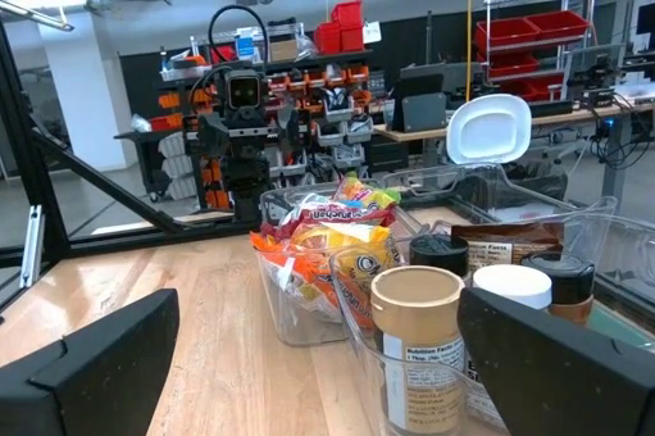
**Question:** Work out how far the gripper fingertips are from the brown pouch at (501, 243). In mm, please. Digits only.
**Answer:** 267

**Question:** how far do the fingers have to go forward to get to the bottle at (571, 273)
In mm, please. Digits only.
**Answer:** 147

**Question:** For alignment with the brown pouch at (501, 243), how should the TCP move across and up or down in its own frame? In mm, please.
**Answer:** right by 162, then down by 63

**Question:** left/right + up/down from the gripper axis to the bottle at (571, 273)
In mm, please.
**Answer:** right by 180, then down by 63

